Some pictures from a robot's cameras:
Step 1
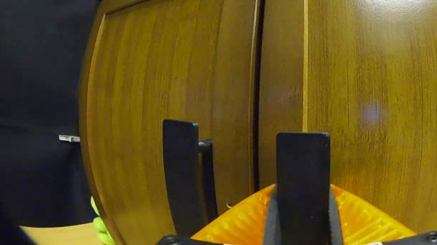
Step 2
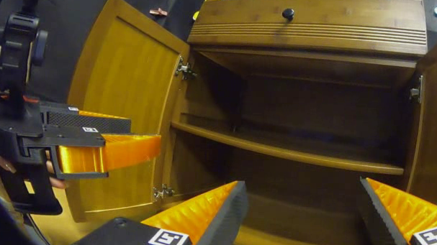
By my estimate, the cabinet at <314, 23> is 0.393 m from the camera.
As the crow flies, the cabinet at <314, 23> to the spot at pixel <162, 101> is 0.405 m.
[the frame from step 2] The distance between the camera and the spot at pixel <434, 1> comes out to 0.573 m.
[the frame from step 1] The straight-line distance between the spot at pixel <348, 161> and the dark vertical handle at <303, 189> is 0.046 m.
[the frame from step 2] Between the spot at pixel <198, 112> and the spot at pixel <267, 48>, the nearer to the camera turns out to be the spot at pixel <267, 48>.
